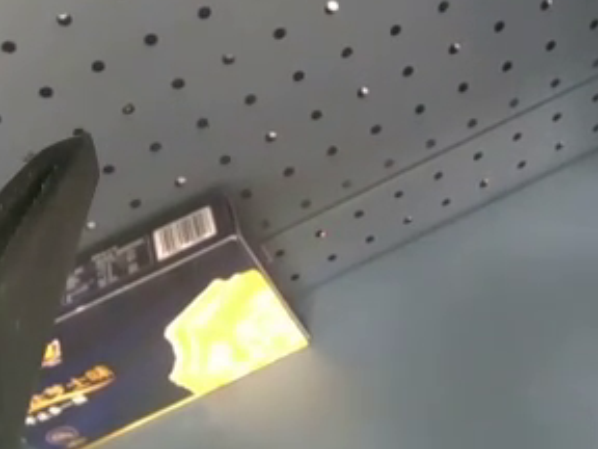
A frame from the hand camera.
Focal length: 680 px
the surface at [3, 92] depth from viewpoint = 29.1 centimetres.
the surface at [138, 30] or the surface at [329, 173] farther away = The surface at [329, 173].
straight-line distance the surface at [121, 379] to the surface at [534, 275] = 23.3 centimetres.
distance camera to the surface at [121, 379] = 37.0 centimetres.
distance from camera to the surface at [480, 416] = 34.2 centimetres.
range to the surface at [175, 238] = 34.3 centimetres.
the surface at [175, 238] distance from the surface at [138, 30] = 10.5 centimetres.
